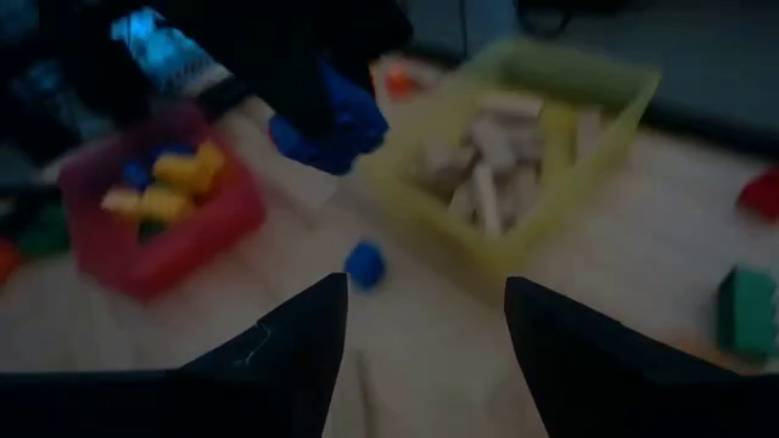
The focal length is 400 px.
**Question:** Which side of the small blue brick located at (363, 267), left or right from the camera's view, can a gripper come in from sideways with no risk of bumping the wooden block located at (491, 139)?
(1) left
(2) right
**Answer:** (1) left

**Question:** If we want the wooden block located at (491, 139) and the small blue brick located at (363, 267) less likely to touch, which way should the small blue brick located at (363, 267) be nudged sideways in the picture, left or right?
(1) left
(2) right
**Answer:** (1) left

